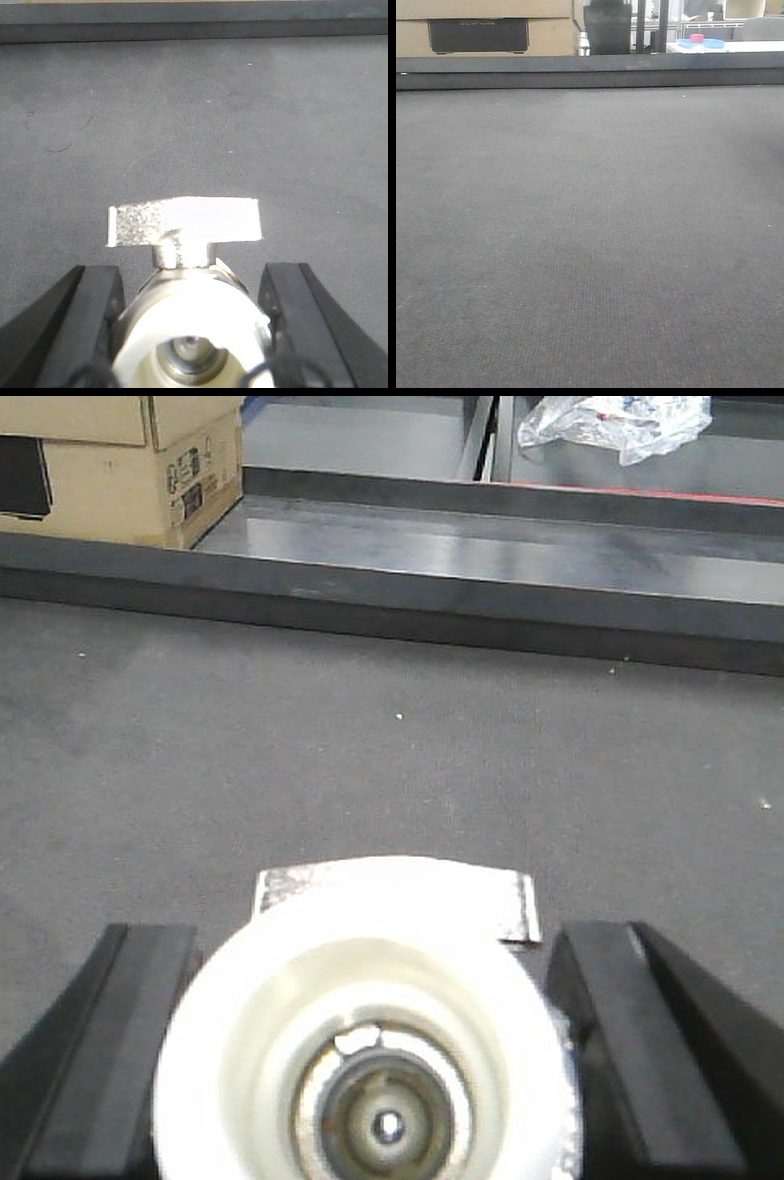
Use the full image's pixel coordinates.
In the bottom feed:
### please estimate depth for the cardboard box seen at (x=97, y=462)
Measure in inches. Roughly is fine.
The depth is 29 in.

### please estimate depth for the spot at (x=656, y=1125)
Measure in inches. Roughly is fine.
The depth is 3 in.

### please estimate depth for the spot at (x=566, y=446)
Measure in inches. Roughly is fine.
The depth is 53 in.

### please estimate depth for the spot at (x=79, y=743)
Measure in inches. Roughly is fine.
The depth is 27 in.

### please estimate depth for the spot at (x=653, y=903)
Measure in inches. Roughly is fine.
The depth is 23 in.

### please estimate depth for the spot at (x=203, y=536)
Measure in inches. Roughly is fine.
The depth is 34 in.

